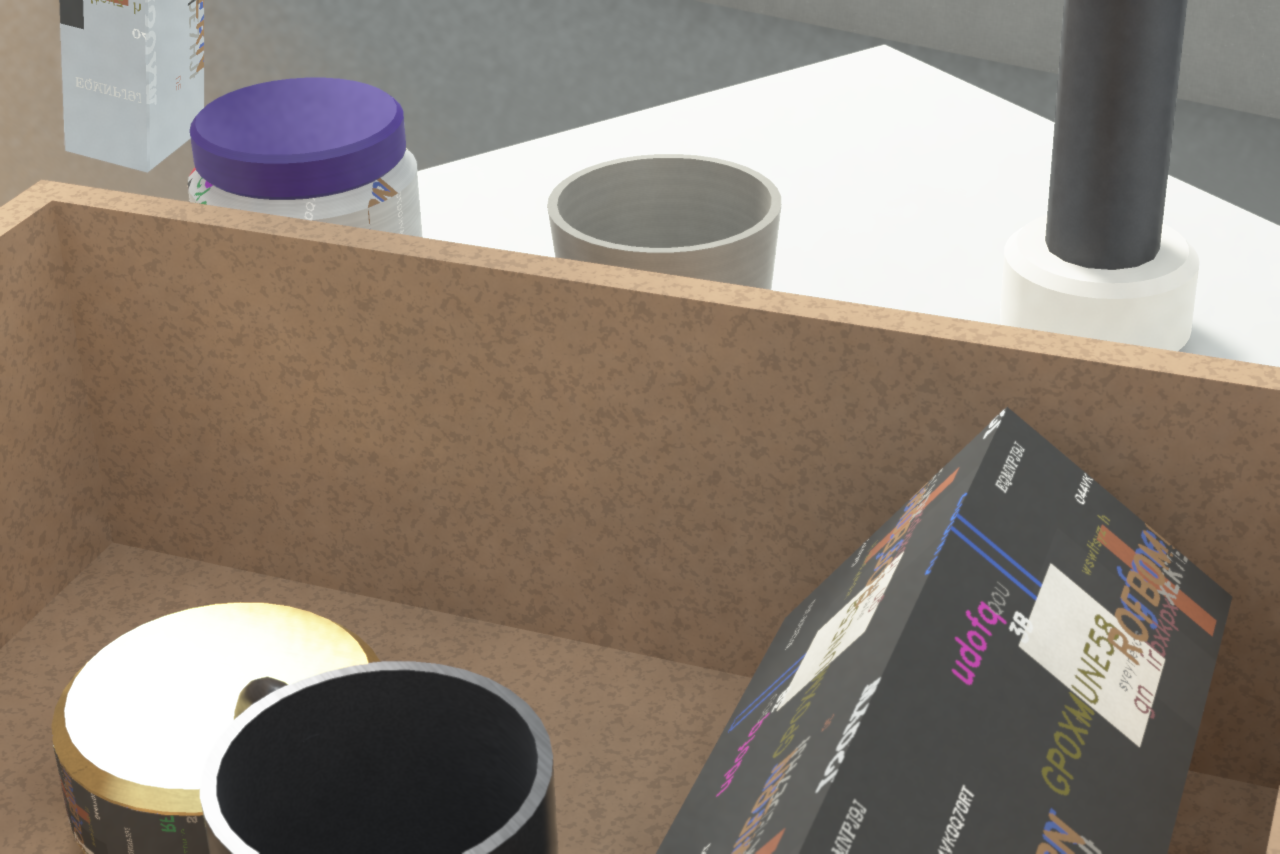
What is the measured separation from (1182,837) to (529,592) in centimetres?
19.4

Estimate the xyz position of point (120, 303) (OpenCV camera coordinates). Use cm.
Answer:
(-15.0, -3.6, 62.6)

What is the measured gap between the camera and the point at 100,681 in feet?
1.824

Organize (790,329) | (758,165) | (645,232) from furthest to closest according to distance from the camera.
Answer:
(758,165) → (645,232) → (790,329)

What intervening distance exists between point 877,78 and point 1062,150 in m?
0.272

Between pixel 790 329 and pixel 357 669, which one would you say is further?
pixel 790 329

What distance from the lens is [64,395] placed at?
0.638 metres

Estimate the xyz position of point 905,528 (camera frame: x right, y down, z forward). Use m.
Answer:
(0.062, 0.024, 0.508)

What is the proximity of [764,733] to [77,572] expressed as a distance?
0.889 feet

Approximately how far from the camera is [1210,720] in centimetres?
56.0

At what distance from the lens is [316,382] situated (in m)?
0.613

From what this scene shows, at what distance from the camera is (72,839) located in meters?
0.556

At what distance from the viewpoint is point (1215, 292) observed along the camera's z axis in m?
0.810

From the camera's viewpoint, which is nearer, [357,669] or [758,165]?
[357,669]

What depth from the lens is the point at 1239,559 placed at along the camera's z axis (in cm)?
53.3

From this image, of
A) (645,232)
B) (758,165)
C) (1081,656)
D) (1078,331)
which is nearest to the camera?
(1081,656)

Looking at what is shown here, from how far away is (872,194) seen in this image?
2.929 feet

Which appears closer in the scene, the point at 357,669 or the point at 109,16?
the point at 357,669

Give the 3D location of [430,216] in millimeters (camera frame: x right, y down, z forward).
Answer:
(-86, -86, 884)

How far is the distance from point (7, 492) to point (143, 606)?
5.5 centimetres

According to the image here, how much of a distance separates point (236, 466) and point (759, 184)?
6.98 inches

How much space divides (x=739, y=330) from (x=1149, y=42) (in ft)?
0.768

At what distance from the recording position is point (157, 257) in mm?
612
